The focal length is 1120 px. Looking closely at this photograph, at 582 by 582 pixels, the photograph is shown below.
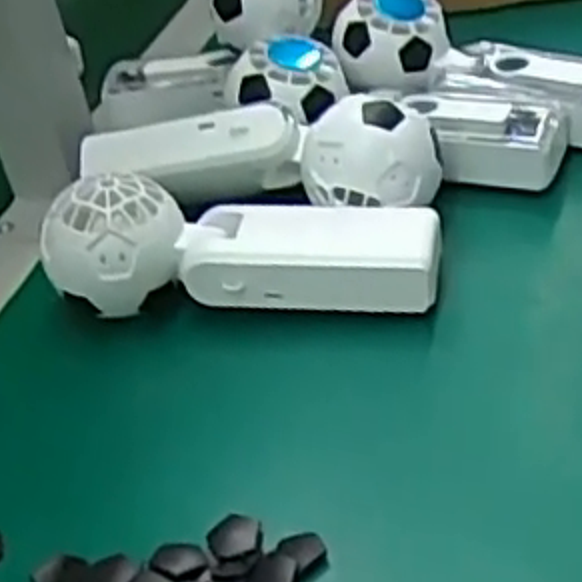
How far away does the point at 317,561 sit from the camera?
0.378 m

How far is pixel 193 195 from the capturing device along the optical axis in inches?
21.59

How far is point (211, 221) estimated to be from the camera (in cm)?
49.8

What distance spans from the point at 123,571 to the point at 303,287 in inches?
5.62

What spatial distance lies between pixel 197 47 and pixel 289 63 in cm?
9.0

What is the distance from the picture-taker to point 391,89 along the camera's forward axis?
58.7 centimetres

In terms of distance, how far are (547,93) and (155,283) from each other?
0.217 meters

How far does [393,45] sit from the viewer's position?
587 mm

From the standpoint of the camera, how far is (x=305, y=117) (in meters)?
0.551

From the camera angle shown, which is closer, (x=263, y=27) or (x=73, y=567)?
(x=73, y=567)

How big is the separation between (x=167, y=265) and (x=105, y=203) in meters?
0.037

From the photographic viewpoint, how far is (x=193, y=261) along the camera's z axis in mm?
480

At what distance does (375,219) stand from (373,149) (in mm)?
31

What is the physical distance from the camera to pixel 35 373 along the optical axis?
1.592ft

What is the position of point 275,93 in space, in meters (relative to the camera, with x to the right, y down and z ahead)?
(-0.008, -0.097, 0.549)

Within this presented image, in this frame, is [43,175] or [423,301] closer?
[423,301]

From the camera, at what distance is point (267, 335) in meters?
0.479

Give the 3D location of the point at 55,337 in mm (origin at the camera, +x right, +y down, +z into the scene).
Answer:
(-102, 20, 490)

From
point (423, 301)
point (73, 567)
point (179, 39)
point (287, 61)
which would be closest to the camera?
point (73, 567)

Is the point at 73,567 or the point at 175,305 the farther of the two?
the point at 175,305

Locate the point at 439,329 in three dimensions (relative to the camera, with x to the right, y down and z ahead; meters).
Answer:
(0.061, 0.016, 0.465)

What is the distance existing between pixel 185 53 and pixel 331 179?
0.191 meters

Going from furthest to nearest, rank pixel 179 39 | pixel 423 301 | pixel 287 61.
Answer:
pixel 179 39 > pixel 287 61 > pixel 423 301
